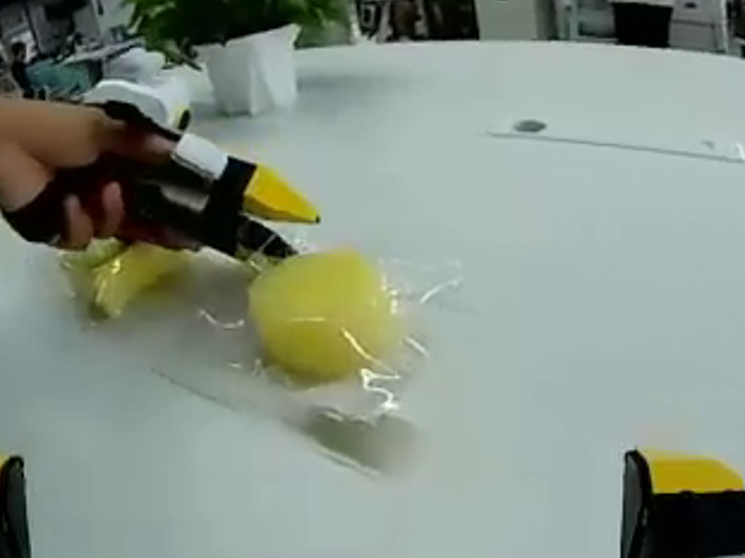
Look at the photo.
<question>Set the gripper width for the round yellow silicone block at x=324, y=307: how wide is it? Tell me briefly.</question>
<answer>Roughly 7 cm.</answer>
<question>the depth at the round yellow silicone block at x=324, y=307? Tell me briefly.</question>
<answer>26 cm.</answer>
